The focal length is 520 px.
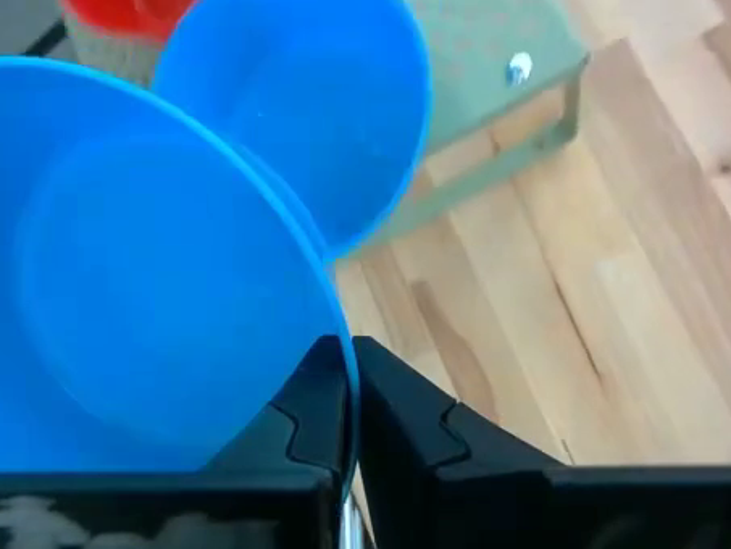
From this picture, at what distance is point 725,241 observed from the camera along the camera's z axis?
12.03 inches

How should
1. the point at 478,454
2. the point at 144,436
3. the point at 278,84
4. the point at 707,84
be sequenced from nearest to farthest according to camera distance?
1. the point at 478,454
2. the point at 144,436
3. the point at 278,84
4. the point at 707,84

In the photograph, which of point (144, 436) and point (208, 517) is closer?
point (208, 517)

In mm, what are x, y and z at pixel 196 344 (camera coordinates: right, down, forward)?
(-48, 20, 144)

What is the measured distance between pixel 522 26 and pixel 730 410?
23.7cm

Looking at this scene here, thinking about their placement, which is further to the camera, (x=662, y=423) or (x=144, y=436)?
(x=662, y=423)

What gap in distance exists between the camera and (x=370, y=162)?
0.646ft

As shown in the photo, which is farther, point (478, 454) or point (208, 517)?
point (478, 454)

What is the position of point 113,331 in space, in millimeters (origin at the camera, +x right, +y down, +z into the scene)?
(-74, 17, 147)

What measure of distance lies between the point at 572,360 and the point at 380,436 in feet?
0.909

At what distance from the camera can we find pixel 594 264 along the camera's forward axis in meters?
0.326

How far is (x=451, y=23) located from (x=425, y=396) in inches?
7.29

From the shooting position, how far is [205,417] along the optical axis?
147 millimetres

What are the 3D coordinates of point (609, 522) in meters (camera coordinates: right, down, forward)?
(0.016, 0.017, 0.037)

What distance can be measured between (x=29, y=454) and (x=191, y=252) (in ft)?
0.235

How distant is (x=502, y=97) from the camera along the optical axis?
0.693 feet

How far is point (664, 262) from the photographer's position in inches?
12.40

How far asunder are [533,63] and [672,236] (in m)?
0.162

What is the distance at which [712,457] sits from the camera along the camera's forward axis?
307 mm

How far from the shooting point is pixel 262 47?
216 millimetres

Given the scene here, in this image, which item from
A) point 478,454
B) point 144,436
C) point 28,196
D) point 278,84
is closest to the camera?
point 478,454

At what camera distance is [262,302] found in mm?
135
